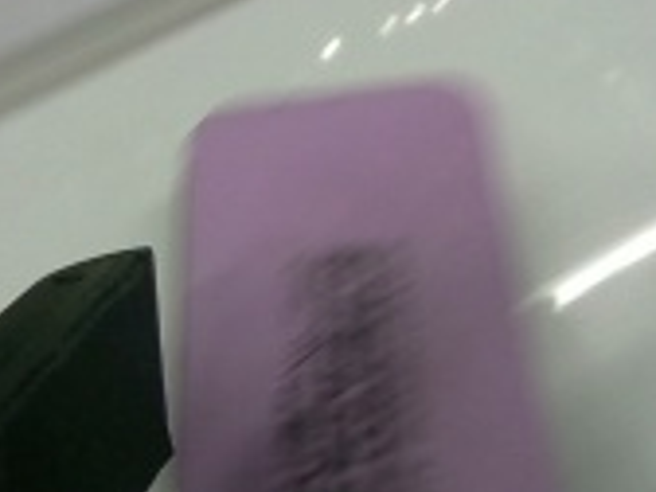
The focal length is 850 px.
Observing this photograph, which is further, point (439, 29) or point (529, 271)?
point (439, 29)

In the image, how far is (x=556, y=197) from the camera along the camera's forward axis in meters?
0.161

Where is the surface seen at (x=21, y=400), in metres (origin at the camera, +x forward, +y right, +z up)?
(0.069, -0.024, -0.012)

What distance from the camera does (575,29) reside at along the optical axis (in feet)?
0.598

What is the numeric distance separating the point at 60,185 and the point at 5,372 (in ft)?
0.379

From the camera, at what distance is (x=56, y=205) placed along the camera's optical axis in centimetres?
17.9

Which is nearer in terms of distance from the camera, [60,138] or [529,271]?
[529,271]

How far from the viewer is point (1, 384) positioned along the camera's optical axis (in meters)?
0.070

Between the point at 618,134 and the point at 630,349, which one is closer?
the point at 630,349

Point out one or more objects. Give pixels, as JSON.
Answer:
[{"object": "purple eraser", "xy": [353, 388]}]

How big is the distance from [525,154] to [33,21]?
13.1cm

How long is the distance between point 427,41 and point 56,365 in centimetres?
13.4

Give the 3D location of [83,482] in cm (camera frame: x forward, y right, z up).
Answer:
(7.8, -2.2, -2.1)

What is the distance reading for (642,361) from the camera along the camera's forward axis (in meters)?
0.141

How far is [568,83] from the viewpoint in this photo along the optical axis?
17.5cm

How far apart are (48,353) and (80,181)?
0.112m

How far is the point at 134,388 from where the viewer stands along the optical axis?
0.089 m

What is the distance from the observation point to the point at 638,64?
0.175 m
